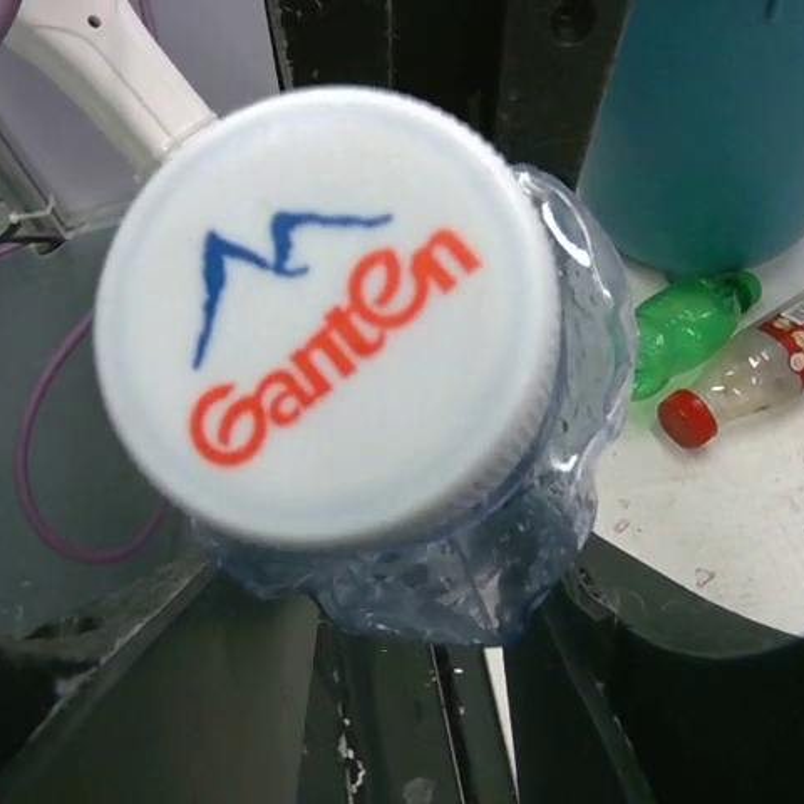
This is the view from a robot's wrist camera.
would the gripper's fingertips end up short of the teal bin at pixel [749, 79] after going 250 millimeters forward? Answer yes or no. yes
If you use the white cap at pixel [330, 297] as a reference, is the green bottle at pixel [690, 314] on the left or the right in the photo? right
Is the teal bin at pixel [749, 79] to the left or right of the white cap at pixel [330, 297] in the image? right
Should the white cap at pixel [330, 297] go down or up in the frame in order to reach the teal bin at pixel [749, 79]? up
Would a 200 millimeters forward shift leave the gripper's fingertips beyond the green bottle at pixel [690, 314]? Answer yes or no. no
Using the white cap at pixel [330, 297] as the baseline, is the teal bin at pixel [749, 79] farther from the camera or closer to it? farther
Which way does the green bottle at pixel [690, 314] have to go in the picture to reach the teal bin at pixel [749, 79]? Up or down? up
